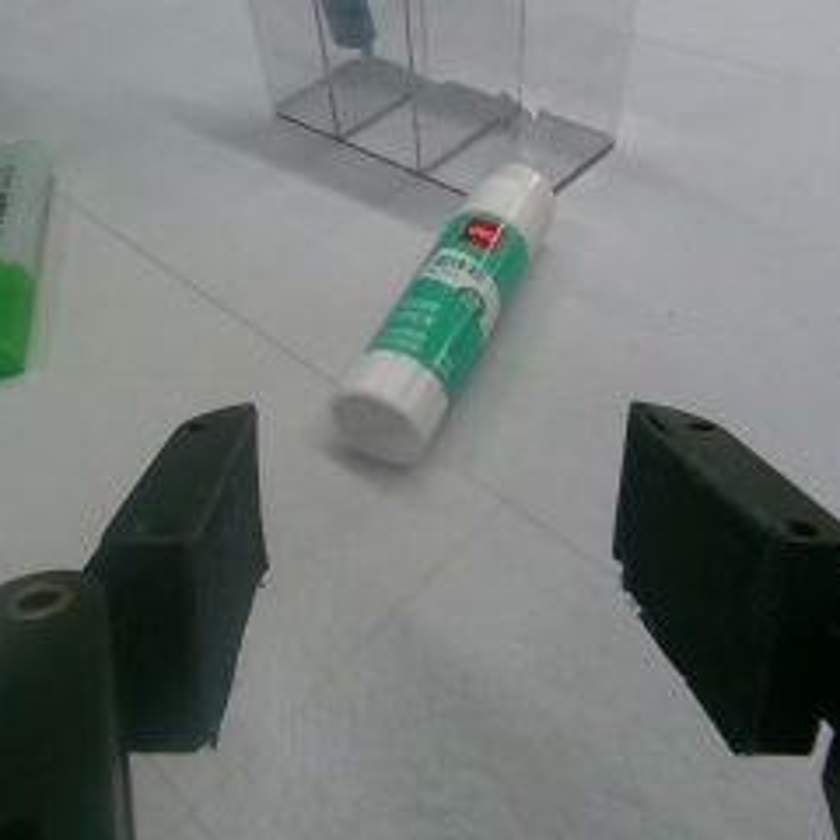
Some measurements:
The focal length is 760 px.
To grasp the glue stick near x=404, y=383, the gripper must open about 2.3 centimetres.
Measured from the camera, the glue stick near x=404, y=383 is 17.3 centimetres away.
